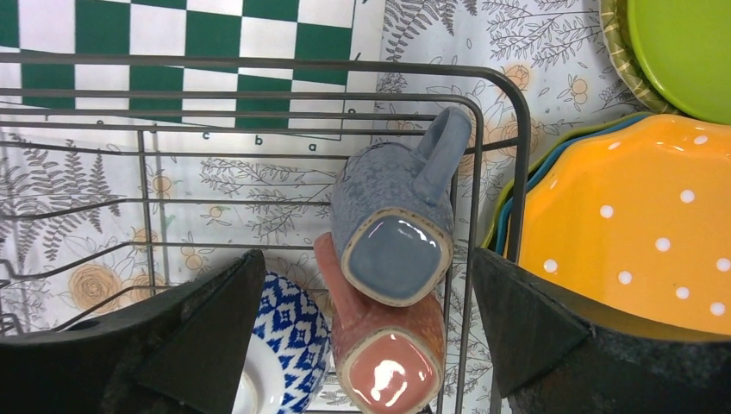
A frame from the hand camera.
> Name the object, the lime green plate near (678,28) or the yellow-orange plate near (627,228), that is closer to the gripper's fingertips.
The yellow-orange plate
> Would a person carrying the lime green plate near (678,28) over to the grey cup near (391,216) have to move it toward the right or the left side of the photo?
Left
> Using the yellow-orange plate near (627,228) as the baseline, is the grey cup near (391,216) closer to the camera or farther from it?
Closer
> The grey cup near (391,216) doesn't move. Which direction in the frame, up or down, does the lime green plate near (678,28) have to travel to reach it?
Down
